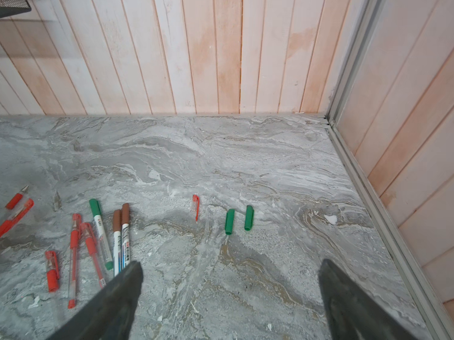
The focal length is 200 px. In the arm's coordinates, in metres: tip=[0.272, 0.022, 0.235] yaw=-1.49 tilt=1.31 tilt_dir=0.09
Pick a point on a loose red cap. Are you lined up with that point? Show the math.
Loose red cap: pixel (195, 206)
Where the gripper would land if lowered vertically: below the image
Error right in the image ~ -0.069 m
Error up in the image ~ 0.190 m
Image right, in the arm's axes = (cos(yaw), sin(yaw)) = (cos(-1.49), sin(-1.49)) = (0.081, -0.997)
Image up, in the arm's axes = (-sin(yaw), cos(yaw)) = (0.997, 0.081)
Move = error right * image right + error up * image up = -0.069 * (0.081, -0.997) + 0.190 * (0.997, 0.081) = (0.184, 0.084) m
Target = tip + move = (0.272, 0.022) + (0.184, 0.084) = (0.456, 0.106) m
Length of the move = sqrt(0.184**2 + 0.084**2) = 0.202 m
Lined up (within 0.02 m)? 0.202 >= 0.02, so no
